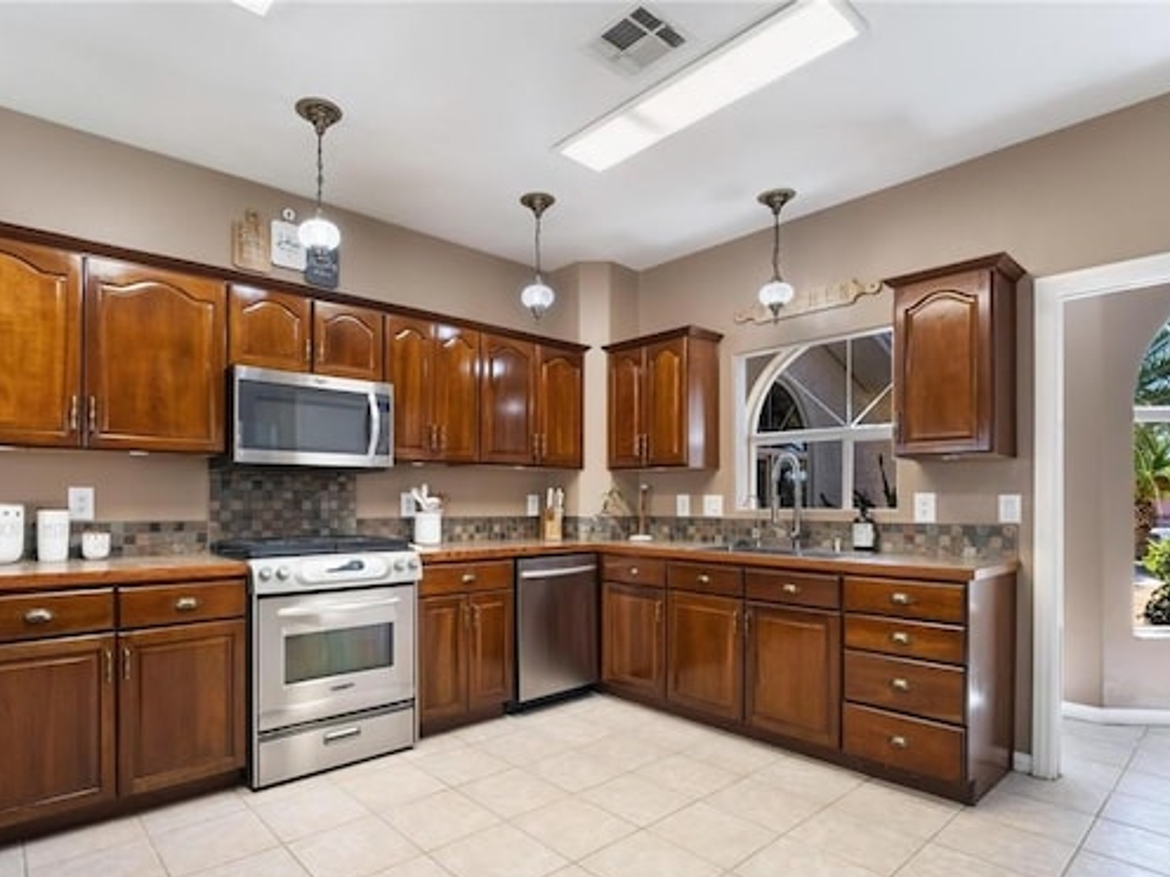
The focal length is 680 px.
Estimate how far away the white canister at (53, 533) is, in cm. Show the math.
Opposite edges: (53, 508), (53, 563)
Physical size ≈ 21.5 cm
Size in pixels = 563 - 508 = 55 px
Depth = focal length * physical size / size in pixels = 680 * 21.5 / 55 = 265.8 cm
